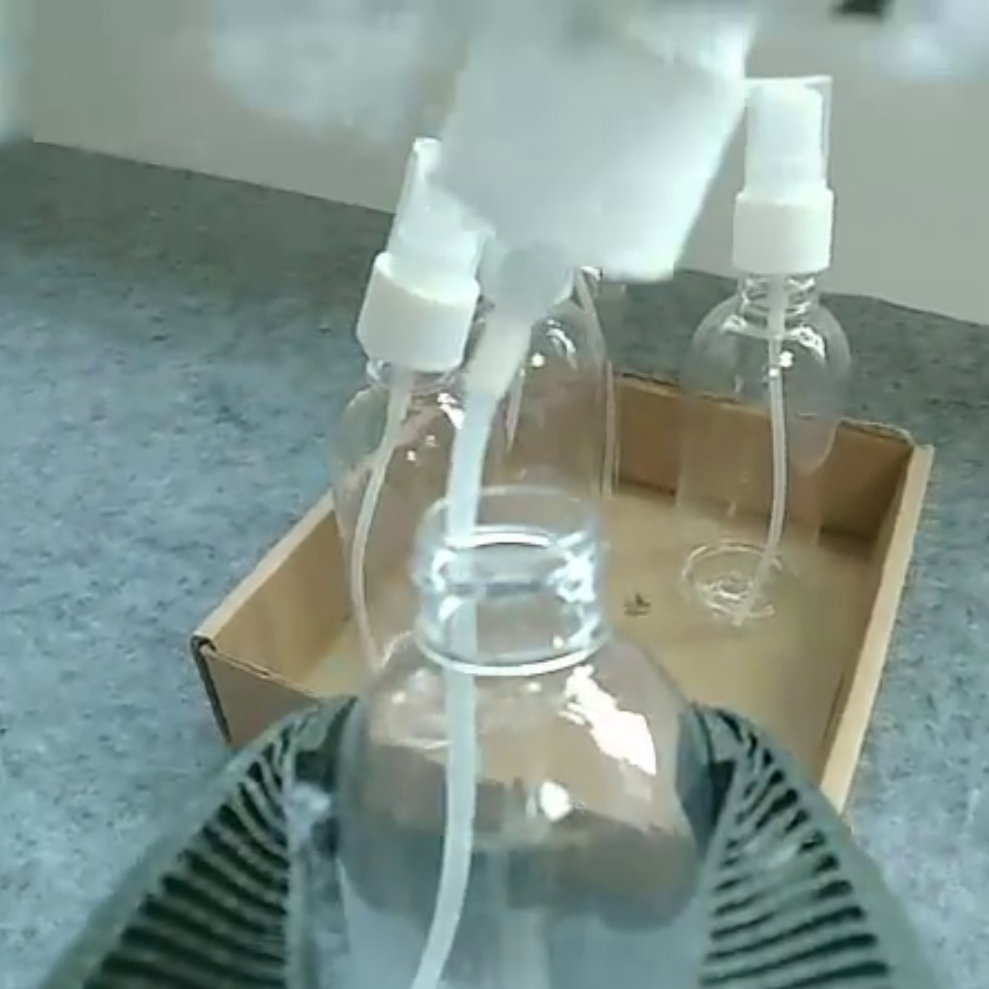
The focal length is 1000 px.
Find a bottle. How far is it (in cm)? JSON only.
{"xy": [583, 827], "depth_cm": 10.3}
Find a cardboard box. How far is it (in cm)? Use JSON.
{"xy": [794, 690], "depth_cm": 27.5}
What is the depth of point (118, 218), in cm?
51.6
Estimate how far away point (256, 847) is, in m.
0.098
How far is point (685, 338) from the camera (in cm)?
42.4
